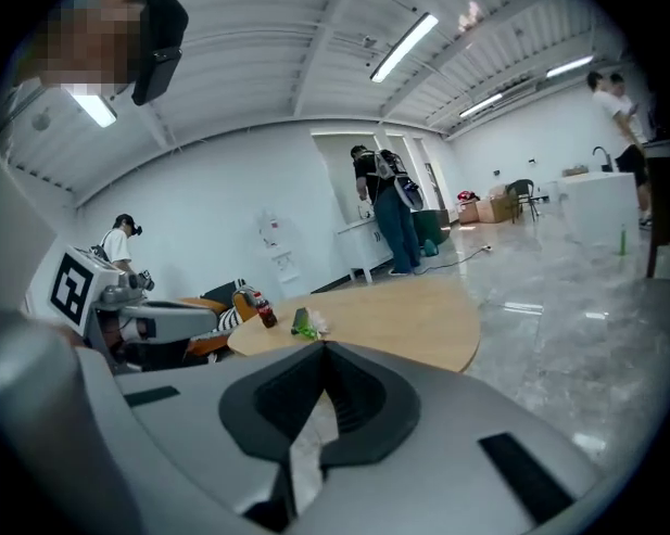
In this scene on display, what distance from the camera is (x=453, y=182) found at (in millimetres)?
3900

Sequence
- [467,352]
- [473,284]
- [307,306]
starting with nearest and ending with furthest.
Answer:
[467,352], [307,306], [473,284]

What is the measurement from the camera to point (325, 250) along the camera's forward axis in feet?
7.905

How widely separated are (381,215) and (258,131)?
7.425ft

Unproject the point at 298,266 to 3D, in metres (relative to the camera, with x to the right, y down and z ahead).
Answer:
(-0.440, -0.012, 1.921)

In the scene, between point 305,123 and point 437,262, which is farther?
point 305,123

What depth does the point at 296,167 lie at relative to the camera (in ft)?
7.231

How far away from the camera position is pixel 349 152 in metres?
2.698

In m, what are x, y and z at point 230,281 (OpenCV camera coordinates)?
(-1.335, 0.188, 1.886)

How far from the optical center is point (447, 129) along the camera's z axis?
12.126ft

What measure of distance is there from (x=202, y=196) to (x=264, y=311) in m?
2.104

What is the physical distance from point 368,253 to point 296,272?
0.954 metres

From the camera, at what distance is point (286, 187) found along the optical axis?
2.148m

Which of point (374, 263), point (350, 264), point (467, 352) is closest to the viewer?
point (467, 352)

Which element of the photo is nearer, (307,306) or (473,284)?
(307,306)

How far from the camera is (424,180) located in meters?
3.571

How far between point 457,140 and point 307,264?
5978 millimetres

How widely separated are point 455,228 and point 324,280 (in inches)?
133.04

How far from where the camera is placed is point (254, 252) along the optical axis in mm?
2007

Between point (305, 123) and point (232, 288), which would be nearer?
point (232, 288)

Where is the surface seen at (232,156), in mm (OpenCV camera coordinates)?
(-1442, -1569, 1815)

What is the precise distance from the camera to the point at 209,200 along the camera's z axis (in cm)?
173.1

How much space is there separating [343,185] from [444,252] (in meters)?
1.935
